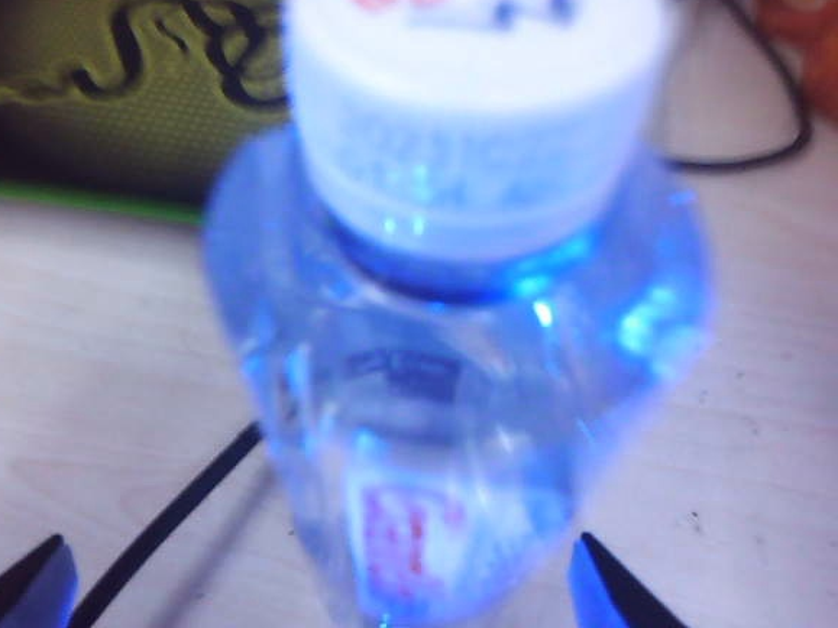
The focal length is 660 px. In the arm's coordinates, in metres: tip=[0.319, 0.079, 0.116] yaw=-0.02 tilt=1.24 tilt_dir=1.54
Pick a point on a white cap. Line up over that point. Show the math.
White cap: pixel (472, 71)
Where the gripper would land: (321, 534)
Offset right in the picture ~ 0.014 m
Offset up in the picture ~ 0.008 m
Picture right, in the arm's axes = (cos(yaw), sin(yaw)) = (cos(-0.02), sin(-0.02)) = (1.000, -0.020)
Picture up, in the arm's axes = (-sin(yaw), cos(yaw)) = (0.020, 1.000)
Move = offset right * picture right + offset up * picture up = 0.014 * (1.000, -0.020) + 0.008 * (0.020, 1.000) = (0.014, 0.008) m
Target = tip + move = (0.319, 0.079) + (0.014, 0.008) = (0.333, 0.087) m
Length of the move = sqrt(0.014**2 + 0.008**2) = 0.016 m
Already lined up (within 0.02 m)? 0.016 < 0.02, so yes
